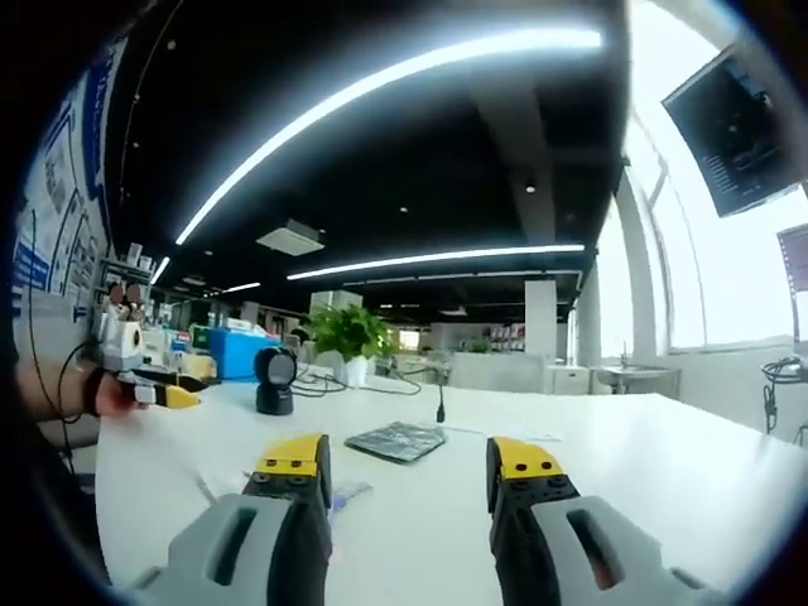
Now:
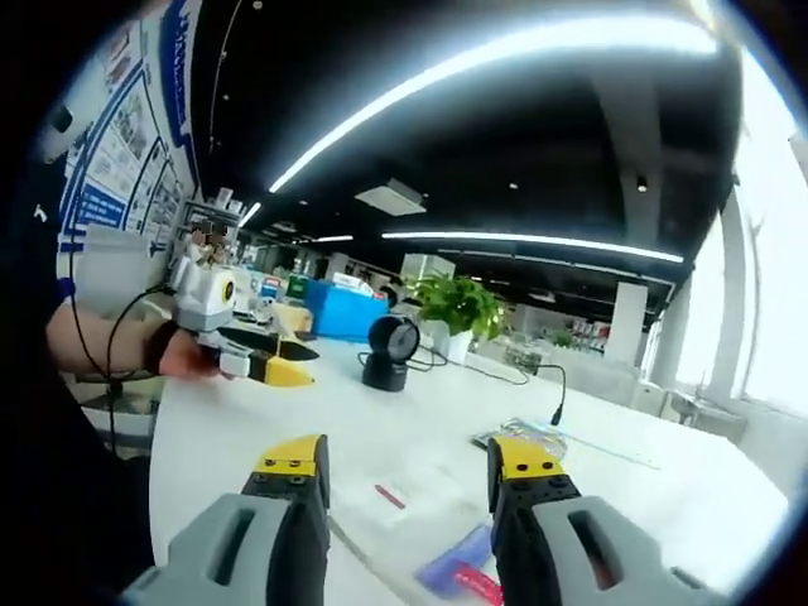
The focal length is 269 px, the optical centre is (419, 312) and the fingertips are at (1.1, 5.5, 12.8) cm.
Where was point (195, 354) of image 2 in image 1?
[118, 392]
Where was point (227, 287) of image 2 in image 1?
[135, 334]
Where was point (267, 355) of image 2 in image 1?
[167, 385]
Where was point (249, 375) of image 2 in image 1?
[156, 402]
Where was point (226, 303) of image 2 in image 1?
[136, 348]
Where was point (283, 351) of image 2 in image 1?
[182, 384]
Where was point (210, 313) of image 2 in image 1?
[125, 356]
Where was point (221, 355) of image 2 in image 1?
[135, 388]
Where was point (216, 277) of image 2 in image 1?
[126, 325]
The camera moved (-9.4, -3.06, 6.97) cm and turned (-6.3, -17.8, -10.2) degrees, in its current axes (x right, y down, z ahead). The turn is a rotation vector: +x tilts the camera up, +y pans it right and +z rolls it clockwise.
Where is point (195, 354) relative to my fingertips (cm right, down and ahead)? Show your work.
Match in image 1: (118, 392)
Lens distortion: too large to triangulate
Depth by eye ≈ 21.2 cm
Right of the camera ≈ -24.4 cm
Down from the camera ≈ 4.6 cm
From the fingertips = (right, down, depth) − fingertips = (-24.4, 4.6, 21.2) − (1.1, 5.5, 12.8) = (-25.5, -0.9, 8.4) cm
If I closed now, would that point be between the fingertips? no
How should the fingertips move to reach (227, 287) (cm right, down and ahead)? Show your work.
Match in image 1: (135, 334)
Lens distortion: too large to triangulate
Depth by eye ≈ 24.2 cm
Right of the camera ≈ -21.4 cm
Down from the camera ≈ -2.8 cm
From the fingertips = (right, down, depth) − fingertips = (-21.4, -2.8, 24.2) − (1.1, 5.5, 12.8) = (-22.5, -8.3, 11.4) cm
If I closed now, would that point be between the fingertips? no
